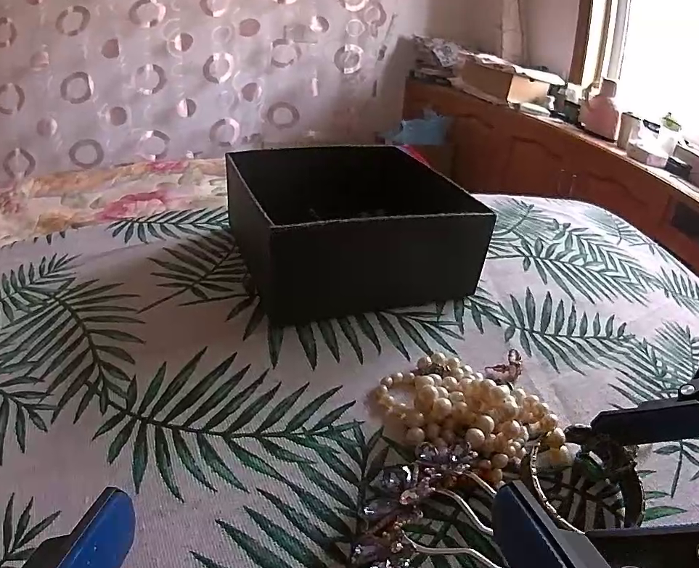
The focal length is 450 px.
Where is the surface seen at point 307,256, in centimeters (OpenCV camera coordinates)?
(-1.9, -1.3, 20.5)

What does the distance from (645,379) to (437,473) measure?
0.17m

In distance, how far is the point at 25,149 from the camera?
5.076 ft

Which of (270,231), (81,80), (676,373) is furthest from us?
(81,80)

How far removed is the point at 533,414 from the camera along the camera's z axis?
16.9 cm

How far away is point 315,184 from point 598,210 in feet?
1.16

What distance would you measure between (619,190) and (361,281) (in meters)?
1.37

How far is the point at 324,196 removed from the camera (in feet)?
1.05

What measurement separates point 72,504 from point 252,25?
207.0cm

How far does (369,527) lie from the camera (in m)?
0.13

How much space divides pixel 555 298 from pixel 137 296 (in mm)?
265

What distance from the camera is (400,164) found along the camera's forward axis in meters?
0.32

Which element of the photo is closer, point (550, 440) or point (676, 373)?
point (550, 440)

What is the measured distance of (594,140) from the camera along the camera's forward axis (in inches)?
54.06

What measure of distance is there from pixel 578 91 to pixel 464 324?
74.04 inches

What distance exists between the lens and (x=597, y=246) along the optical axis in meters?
0.38

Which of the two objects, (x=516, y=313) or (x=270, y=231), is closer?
(x=270, y=231)

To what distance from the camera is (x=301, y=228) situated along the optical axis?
19.6 cm

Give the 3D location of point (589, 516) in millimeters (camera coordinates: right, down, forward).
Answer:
(101, 88, 145)

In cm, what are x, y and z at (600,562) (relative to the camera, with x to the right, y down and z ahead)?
(5.2, 5.2, 6.6)

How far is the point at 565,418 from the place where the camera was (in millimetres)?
191

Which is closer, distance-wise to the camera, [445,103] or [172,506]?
[172,506]

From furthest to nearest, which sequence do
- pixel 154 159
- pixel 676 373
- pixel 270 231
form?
pixel 154 159, pixel 676 373, pixel 270 231
